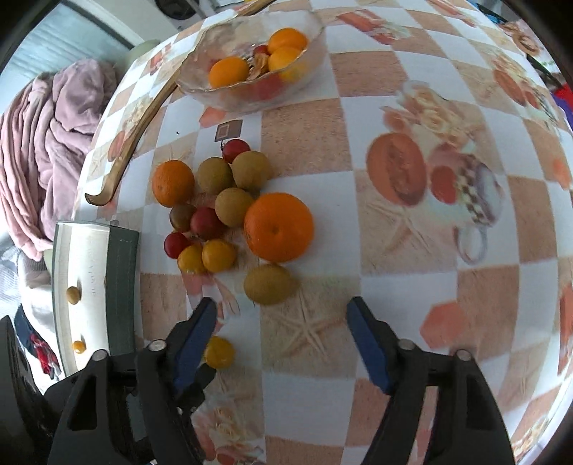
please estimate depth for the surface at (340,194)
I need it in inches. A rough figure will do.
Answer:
5 inches
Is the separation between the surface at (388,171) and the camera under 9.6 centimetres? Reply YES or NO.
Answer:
NO
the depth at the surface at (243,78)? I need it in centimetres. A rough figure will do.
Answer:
15 centimetres
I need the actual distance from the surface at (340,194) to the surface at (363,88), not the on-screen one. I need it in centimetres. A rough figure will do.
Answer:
9 centimetres
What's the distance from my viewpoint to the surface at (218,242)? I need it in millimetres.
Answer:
137 millimetres
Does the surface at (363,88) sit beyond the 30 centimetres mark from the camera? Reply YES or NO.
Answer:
NO
